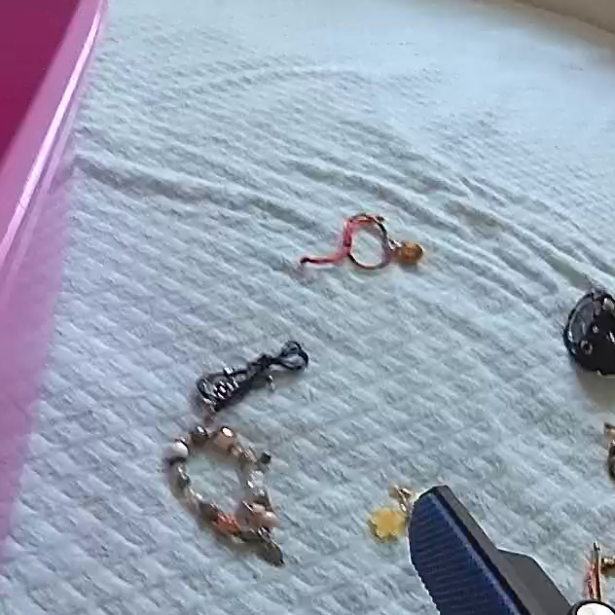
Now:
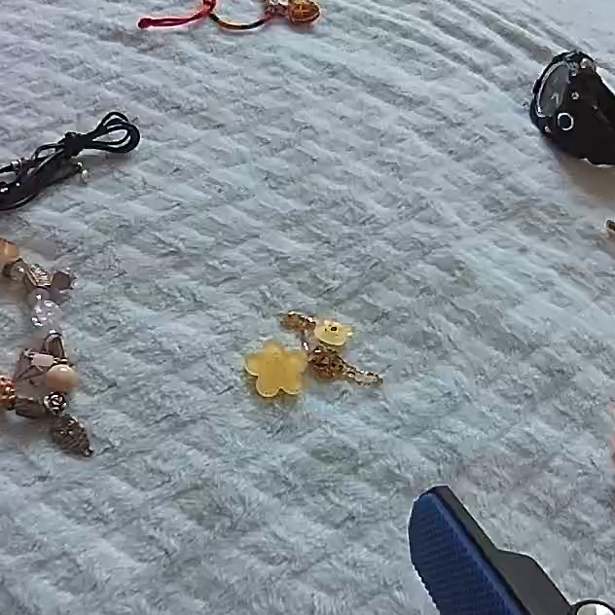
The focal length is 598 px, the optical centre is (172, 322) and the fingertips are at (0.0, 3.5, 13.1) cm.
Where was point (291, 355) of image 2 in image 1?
[395, 513]
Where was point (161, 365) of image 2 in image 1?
[323, 515]
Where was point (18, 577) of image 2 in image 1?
out of view
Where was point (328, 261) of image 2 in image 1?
[419, 455]
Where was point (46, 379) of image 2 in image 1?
[257, 519]
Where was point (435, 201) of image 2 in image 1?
[488, 414]
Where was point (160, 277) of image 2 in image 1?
[322, 461]
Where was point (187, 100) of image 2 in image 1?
[335, 331]
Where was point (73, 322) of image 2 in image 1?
[271, 485]
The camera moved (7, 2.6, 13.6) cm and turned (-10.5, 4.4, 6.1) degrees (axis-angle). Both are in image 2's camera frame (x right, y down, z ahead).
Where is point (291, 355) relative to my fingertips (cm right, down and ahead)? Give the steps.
Same point in image 1: (395, 513)
Lens distortion: too large to triangulate
Depth by eye: about 19.8 cm
Right of the camera = (x - centre x) * depth / focal length = (291 - 172) * 19.8 / 598 = 3.9 cm
Down from the camera = (y - centre y) * depth / focal length = (355 - 322) * 19.8 / 598 = 1.1 cm
From the fingertips = (right, down, depth) - fingertips = (3.9, 1.1, 19.8) - (0.0, 3.5, 13.1) = (3.9, -2.4, 6.7) cm
Would the fingertips close on that exact spot? no
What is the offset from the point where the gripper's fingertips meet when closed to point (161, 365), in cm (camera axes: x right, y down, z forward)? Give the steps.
Same point in image 1: (323, 515)
Lens distortion: too large to triangulate
Depth by eye: about 19.5 cm
Right of the camera = (x - centre x) * depth / focal length = (161 - 172) * 19.5 / 598 = -0.4 cm
Down from the camera = (y - centre y) * depth / focal length = (365 - 322) * 19.5 / 598 = 1.4 cm
From the fingertips = (right, down, depth) - fingertips = (-0.4, 1.4, 19.5) - (0.0, 3.5, 13.1) = (-0.4, -2.1, 6.4) cm
Would the fingertips close on that exact spot? no
